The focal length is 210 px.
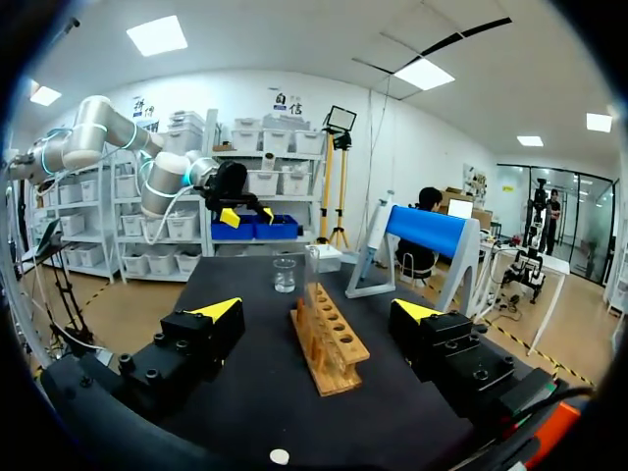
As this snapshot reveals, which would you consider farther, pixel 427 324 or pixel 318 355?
pixel 318 355

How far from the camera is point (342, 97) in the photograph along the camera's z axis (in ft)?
7.995

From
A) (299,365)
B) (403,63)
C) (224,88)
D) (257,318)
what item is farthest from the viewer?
(224,88)

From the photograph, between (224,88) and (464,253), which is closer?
(464,253)

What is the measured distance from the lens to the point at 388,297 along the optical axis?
1.827 feet

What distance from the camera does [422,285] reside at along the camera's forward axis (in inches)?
86.35

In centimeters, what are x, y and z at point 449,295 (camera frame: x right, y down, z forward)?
(21.5, 10.9, 27.5)

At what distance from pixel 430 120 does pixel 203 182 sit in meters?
3.863

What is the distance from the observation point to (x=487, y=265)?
1.329 m

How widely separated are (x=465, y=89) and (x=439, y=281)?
8.761ft

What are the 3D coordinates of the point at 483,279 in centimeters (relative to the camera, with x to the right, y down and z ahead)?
(146.0, 44.3, 136.0)

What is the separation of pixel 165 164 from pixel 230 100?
7.399 ft

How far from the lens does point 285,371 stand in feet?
0.954

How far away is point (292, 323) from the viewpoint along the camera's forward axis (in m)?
0.433

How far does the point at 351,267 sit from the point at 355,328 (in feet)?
1.222

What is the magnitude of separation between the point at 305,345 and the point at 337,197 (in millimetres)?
2399

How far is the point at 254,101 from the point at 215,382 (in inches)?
106.06

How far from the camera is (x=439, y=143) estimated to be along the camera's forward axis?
10.182 ft

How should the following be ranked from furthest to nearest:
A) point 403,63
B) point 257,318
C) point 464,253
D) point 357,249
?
point 357,249
point 403,63
point 257,318
point 464,253

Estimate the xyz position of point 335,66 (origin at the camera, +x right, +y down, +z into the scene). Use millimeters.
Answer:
(211, -2019, 1981)

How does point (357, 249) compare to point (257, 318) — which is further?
point (357, 249)

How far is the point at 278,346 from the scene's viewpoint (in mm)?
351

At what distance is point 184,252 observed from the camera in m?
1.942
